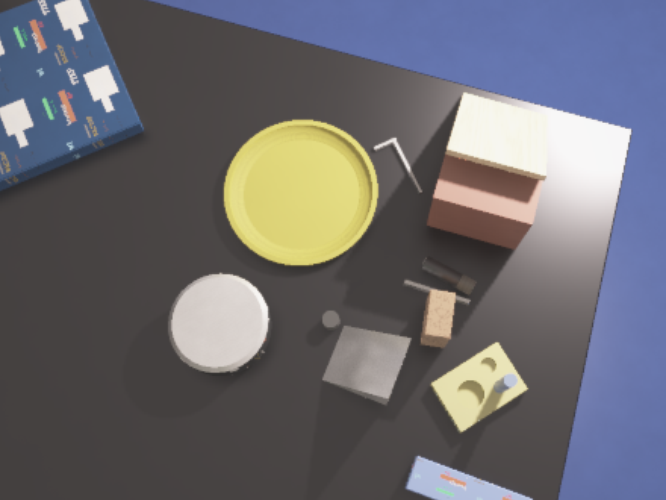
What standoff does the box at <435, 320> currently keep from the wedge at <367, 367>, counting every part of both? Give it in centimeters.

1.3 cm.

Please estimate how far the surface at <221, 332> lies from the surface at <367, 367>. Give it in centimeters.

12.7 cm.

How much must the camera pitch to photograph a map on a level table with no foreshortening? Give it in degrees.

15 degrees.

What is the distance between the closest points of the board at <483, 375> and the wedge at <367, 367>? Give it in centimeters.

3.0 cm.

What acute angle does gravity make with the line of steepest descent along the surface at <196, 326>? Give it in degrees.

90 degrees.

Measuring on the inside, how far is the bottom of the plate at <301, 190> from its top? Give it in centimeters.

0.8 cm.

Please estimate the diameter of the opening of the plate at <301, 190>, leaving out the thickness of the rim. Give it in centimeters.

13.3 cm.

